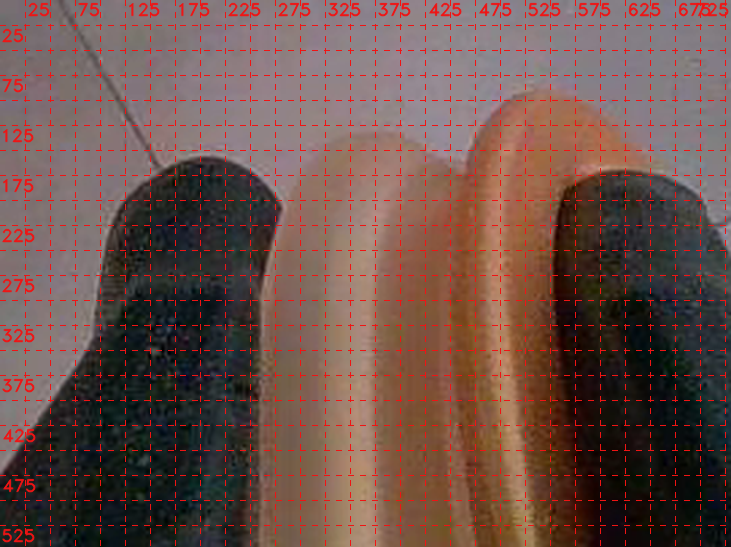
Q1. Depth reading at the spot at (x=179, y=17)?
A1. ~65 centimetres

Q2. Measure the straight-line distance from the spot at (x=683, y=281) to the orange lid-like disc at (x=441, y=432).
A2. ~2 centimetres

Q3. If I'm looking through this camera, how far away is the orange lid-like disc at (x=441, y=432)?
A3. ~8 centimetres

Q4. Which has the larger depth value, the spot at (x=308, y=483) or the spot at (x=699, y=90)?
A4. The spot at (x=699, y=90)

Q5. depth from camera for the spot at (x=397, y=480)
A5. ~8 centimetres

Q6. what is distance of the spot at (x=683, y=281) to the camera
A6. ~8 centimetres

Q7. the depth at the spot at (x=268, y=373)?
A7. ~9 centimetres

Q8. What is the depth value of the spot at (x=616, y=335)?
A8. ~8 centimetres

